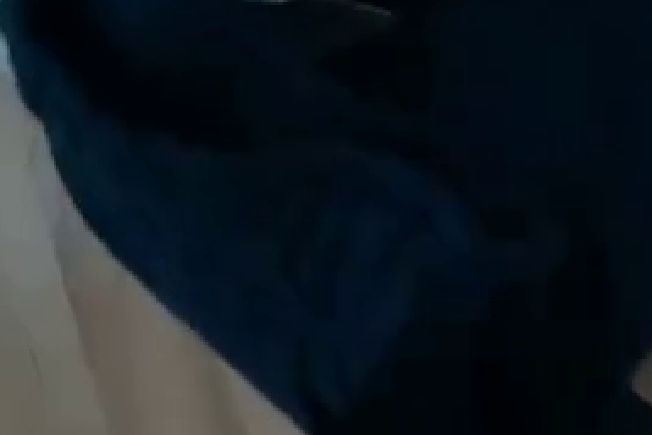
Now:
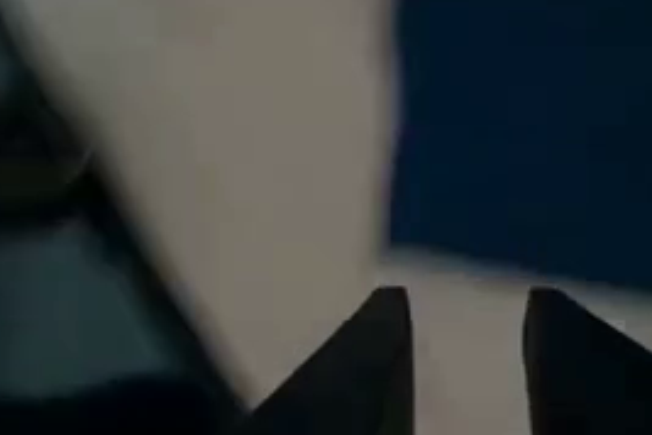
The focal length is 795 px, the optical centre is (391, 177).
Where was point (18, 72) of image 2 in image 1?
out of view
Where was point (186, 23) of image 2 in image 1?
out of view
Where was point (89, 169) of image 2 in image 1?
out of view
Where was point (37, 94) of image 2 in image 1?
out of view
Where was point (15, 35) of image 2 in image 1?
out of view
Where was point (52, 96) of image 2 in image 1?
out of view
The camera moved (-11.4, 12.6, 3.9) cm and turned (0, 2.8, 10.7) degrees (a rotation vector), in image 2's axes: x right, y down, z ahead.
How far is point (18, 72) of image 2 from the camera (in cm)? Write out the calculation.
Same point in image 1: out of view, so can't triangulate
Estimated depth ≈ 29.4 cm
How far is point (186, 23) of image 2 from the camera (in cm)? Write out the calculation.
Same point in image 1: out of view, so can't triangulate
Estimated depth ≈ 24.3 cm
